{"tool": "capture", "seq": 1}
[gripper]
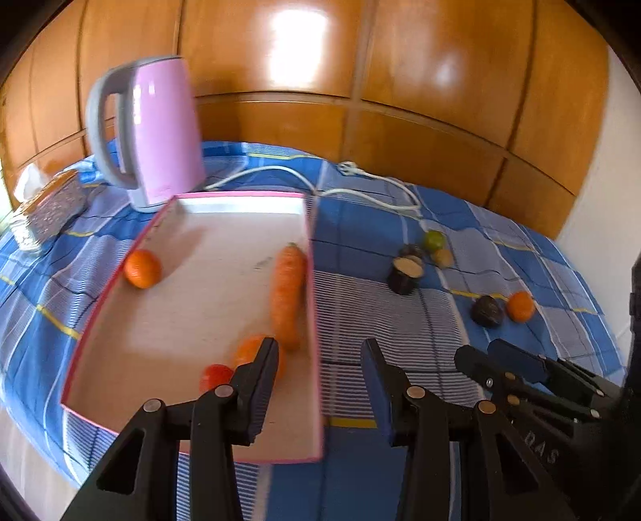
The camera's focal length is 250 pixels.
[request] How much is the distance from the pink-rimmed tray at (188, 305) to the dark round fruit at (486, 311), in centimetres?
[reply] 29.3
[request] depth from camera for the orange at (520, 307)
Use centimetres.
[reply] 22.3
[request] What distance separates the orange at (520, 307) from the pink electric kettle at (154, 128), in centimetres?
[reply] 51.8
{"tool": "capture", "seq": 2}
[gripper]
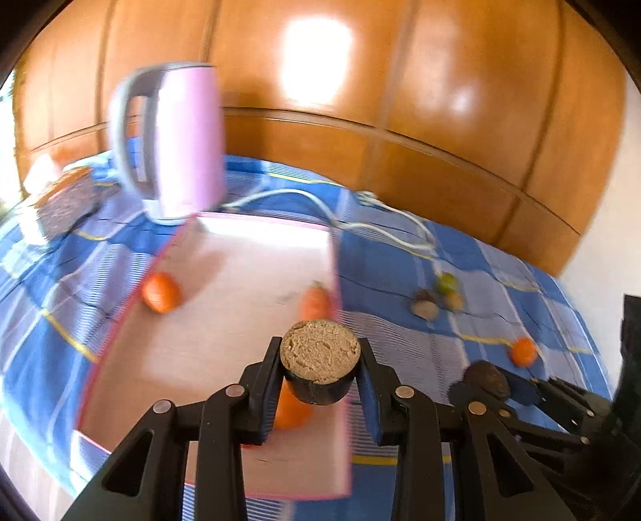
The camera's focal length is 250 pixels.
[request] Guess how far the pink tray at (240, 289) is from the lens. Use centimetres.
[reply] 24.4
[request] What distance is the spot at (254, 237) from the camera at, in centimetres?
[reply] 31.1
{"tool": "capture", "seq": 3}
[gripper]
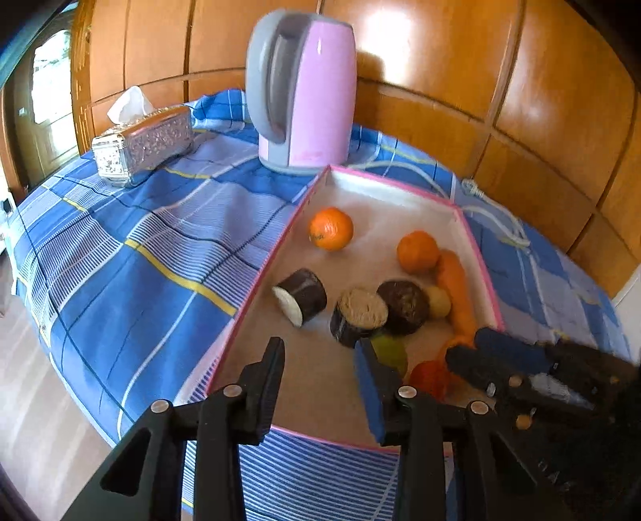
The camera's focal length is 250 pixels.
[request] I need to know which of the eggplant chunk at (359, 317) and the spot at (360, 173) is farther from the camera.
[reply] spot at (360, 173)
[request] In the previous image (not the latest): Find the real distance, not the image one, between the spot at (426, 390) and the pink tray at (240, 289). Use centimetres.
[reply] 20.9
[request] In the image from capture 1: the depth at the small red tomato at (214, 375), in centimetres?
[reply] 13.2
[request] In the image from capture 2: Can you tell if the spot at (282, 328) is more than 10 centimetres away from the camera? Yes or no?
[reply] Yes
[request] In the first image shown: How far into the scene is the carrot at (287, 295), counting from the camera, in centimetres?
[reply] 18.9
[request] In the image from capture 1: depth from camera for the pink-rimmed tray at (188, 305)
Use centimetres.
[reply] 19.4
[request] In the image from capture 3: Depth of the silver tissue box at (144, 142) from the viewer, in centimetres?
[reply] 26.3
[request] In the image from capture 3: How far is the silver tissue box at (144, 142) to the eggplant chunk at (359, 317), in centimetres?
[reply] 38.8
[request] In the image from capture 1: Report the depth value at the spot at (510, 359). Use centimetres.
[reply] 13.1
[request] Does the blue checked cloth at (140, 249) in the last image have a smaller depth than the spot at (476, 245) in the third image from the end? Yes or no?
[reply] Yes
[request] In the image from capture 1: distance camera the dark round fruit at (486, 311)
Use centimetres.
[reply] 21.5
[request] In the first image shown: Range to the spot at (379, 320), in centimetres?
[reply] 21.5
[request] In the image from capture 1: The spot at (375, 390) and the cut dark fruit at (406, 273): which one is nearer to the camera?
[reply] spot at (375, 390)
